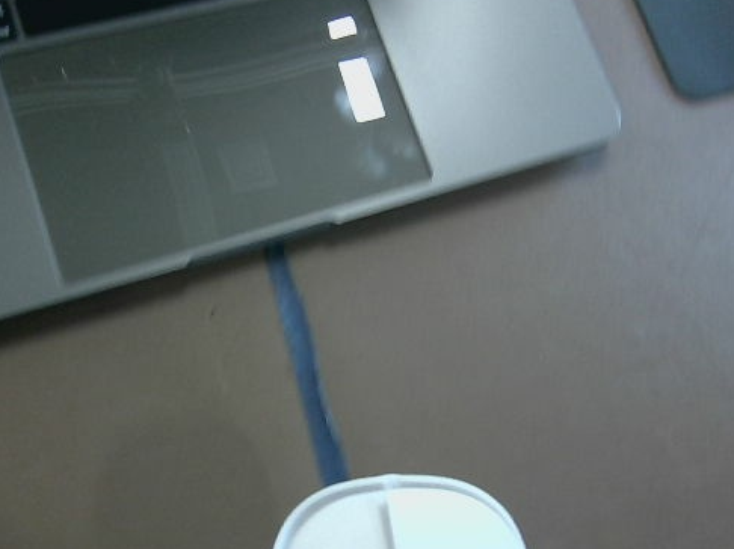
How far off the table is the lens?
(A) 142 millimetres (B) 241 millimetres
B
